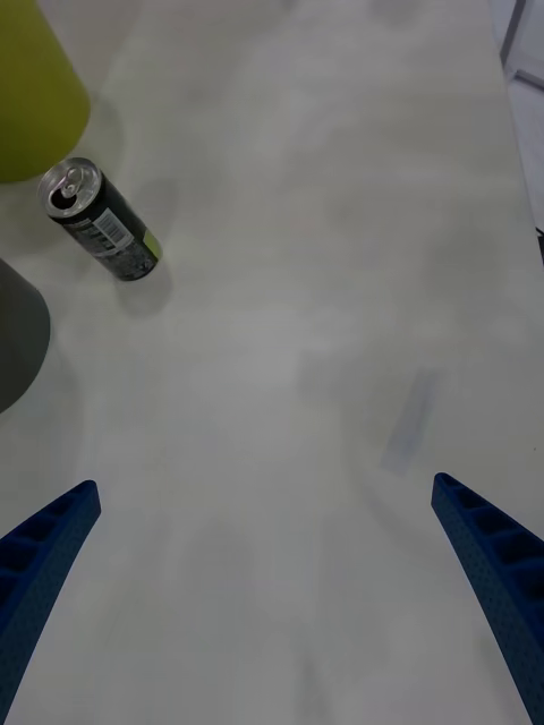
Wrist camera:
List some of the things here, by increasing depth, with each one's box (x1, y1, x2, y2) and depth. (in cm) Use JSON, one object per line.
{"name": "black soda can", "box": [39, 157, 162, 281], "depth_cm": 32.3}
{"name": "yellow-green cup", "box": [0, 0, 91, 182], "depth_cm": 43.6}

